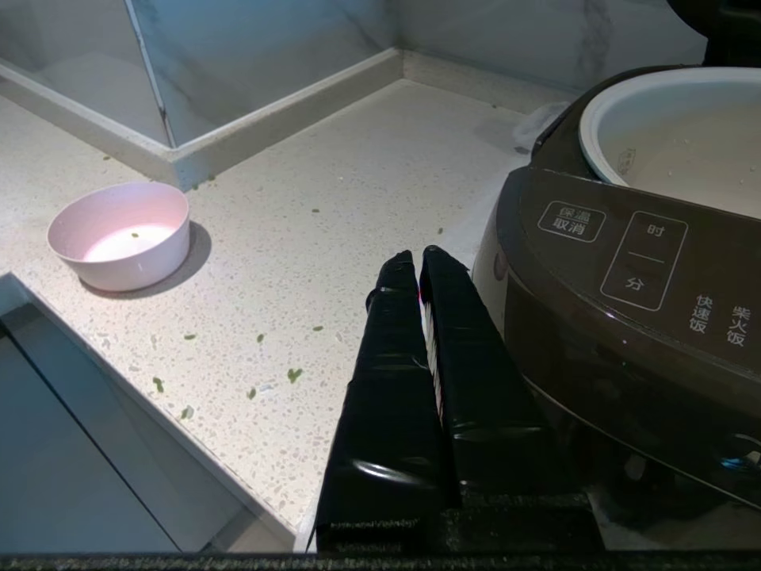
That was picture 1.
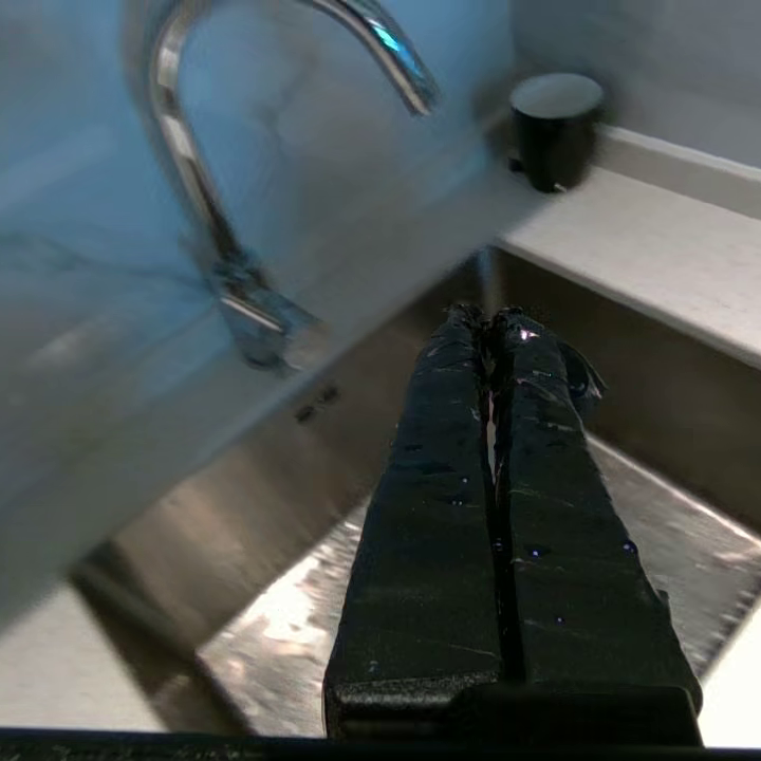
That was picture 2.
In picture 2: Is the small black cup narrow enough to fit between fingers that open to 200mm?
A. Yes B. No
A

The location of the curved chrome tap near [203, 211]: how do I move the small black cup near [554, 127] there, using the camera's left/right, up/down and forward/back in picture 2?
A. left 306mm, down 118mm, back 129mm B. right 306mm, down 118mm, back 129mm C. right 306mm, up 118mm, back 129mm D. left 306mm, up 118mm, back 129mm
A

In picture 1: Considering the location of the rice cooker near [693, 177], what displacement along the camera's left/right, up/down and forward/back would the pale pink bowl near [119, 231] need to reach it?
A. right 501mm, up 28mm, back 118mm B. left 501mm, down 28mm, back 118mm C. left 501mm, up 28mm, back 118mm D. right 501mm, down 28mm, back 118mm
A

